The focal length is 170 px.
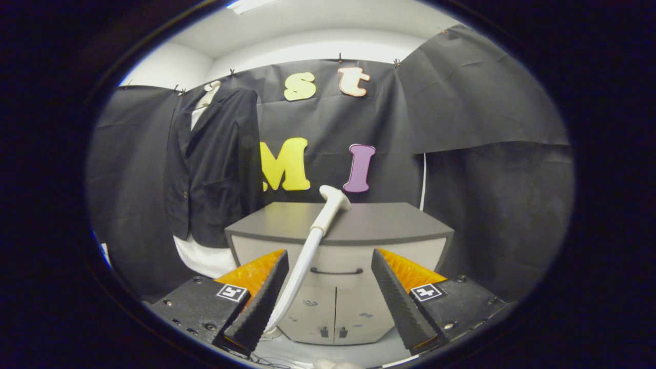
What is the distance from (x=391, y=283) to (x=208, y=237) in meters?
0.584

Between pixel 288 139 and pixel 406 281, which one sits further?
pixel 288 139

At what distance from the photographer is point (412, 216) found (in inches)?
16.26

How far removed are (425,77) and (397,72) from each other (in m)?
0.300

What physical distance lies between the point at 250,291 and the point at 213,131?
1.938 ft

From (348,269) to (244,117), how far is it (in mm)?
615

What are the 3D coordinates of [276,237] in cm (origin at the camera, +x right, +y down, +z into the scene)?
(-12.0, 12.5, 32.3)

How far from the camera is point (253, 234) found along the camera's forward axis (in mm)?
327

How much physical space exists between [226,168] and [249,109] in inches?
9.99

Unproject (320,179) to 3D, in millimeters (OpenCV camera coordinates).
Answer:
(-70, -46, 950)

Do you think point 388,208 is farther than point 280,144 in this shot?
No

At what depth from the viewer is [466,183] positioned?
21.30 inches

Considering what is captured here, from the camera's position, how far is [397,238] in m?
0.304

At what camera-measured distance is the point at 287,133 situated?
91.8cm

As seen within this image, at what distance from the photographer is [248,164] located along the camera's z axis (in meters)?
0.520

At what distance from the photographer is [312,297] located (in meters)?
0.364

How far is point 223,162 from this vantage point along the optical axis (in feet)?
1.479

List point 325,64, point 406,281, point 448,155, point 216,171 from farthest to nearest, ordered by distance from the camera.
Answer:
1. point 325,64
2. point 448,155
3. point 216,171
4. point 406,281

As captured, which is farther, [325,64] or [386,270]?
[325,64]

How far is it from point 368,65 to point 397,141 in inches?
26.29

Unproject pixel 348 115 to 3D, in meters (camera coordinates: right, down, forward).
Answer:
(0.093, -0.477, 0.874)

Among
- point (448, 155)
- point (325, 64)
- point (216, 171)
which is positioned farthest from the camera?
point (325, 64)

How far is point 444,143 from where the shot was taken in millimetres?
594
